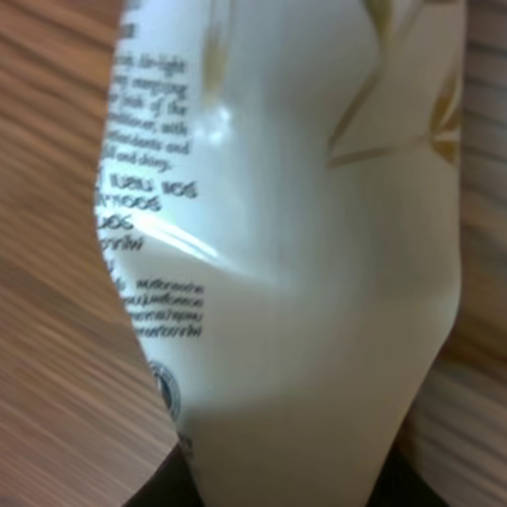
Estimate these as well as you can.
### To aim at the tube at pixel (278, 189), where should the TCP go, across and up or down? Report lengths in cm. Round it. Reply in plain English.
Just 0 cm to the left and 5 cm up.

